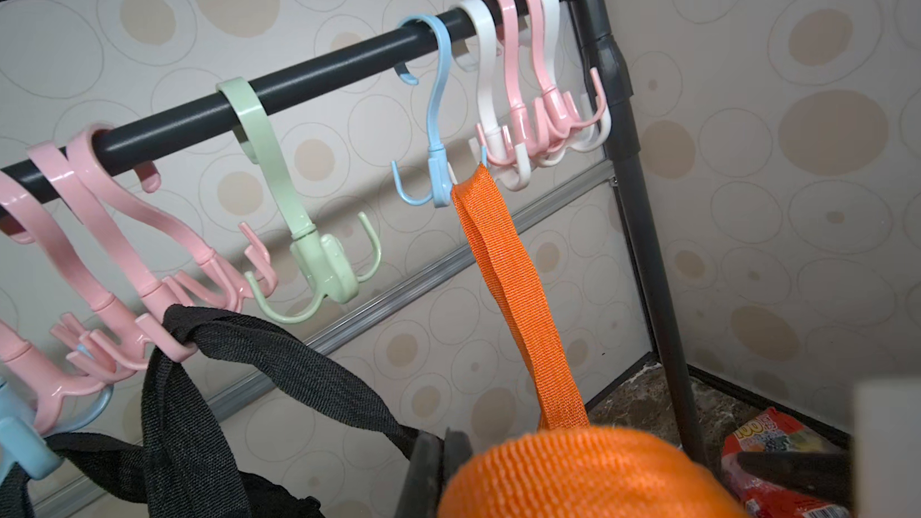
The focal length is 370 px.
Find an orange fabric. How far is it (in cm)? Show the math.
Pixel: (502, 257)
Opposite edges: (501, 308), (543, 291)
Size in pixels = √((543 - 501)² + (308 - 291)²) = 45 px
Physical size ≈ 2.7 cm
Distance from the camera = focal length × physical size / size in pixels = 370 × 2.7 / 45 = 22.2 cm
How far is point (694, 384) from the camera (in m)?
0.754
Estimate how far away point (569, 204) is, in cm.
76.5
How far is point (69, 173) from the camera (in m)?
0.161
